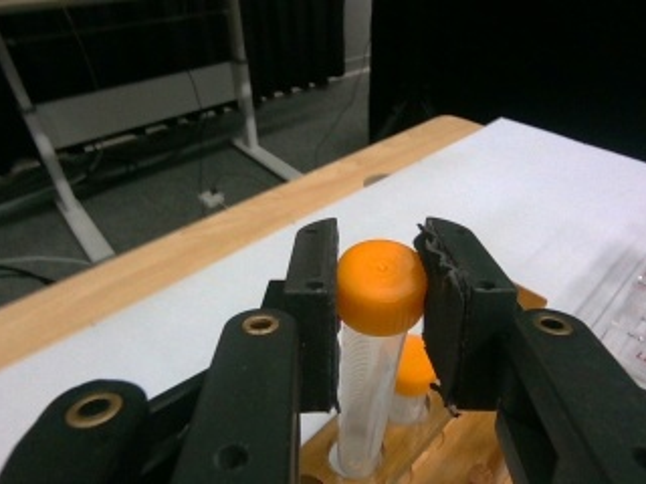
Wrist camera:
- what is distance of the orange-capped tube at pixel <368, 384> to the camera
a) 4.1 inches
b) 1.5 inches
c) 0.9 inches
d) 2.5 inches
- a)
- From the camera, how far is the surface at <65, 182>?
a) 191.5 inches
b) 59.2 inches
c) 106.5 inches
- b)
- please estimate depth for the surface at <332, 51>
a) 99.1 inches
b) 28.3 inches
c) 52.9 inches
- a)
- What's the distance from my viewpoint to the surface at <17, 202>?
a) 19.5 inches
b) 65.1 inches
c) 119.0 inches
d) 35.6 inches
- b)
